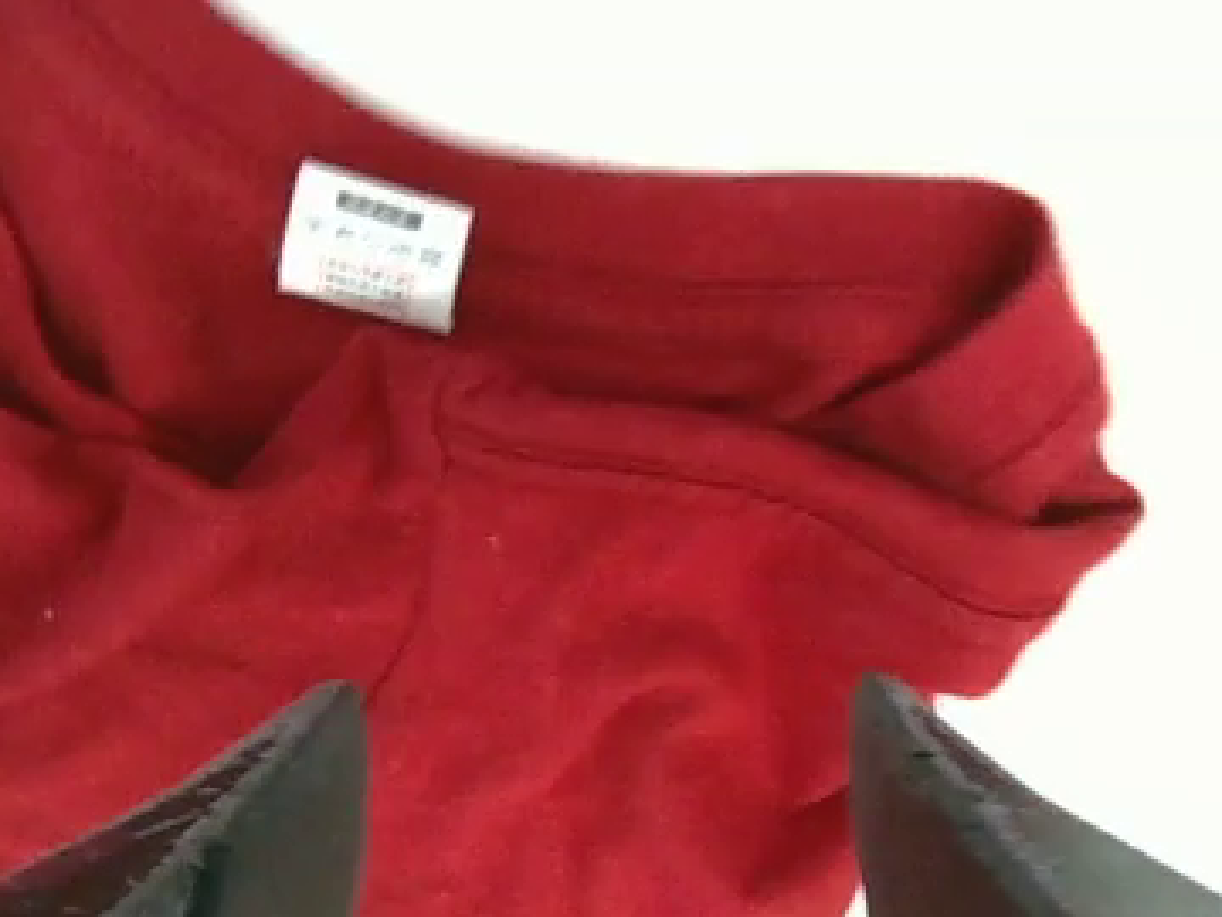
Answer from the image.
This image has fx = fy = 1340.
The white label at (378, 246) — how wide is it in reality? (in inches) Roughly is fine.
1
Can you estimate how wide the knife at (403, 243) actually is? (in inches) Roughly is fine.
can't see any knife
